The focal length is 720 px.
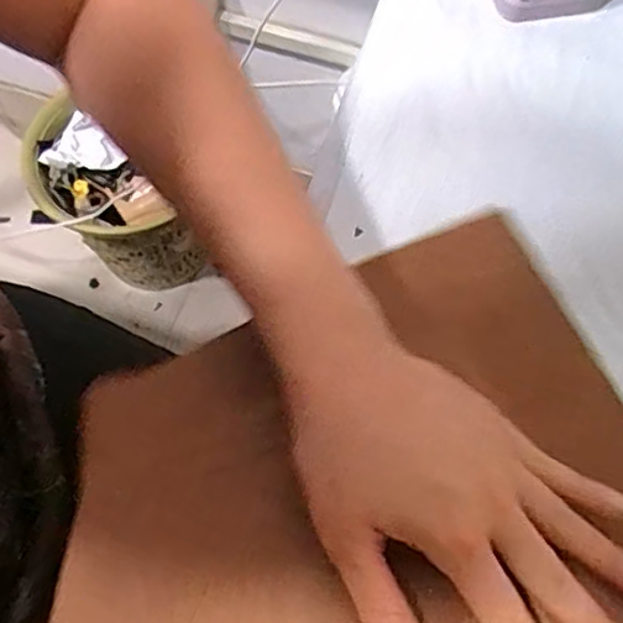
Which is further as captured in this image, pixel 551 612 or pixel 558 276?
pixel 558 276

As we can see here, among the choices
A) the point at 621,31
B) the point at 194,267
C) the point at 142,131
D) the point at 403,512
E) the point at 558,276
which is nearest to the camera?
the point at 403,512

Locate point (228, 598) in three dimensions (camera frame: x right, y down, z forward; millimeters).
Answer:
(-35, 118, 312)

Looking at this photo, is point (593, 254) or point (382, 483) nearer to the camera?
point (382, 483)

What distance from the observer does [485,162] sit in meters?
0.405

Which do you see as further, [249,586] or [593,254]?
[593,254]

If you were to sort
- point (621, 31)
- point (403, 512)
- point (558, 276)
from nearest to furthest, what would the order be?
point (403, 512) < point (558, 276) < point (621, 31)

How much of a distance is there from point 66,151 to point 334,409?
2.443ft

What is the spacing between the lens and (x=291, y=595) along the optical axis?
0.314 meters

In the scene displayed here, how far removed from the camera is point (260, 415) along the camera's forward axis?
0.346 metres

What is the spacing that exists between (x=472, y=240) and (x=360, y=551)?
17.2 centimetres

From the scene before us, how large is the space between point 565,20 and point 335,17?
398 millimetres

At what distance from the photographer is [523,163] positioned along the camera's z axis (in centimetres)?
40.3

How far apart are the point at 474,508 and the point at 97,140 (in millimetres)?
772

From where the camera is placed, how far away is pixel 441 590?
31.5 cm

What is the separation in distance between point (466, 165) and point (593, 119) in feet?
0.272

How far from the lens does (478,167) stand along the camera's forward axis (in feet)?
1.321

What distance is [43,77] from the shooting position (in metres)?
1.122

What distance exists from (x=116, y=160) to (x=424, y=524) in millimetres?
749

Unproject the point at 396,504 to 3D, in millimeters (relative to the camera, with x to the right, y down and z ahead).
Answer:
(33, 75, 293)

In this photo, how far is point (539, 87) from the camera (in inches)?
16.81

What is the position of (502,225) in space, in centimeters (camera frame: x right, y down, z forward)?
(10.3, -4.7, 38.7)

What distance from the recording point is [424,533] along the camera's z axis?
0.955 ft
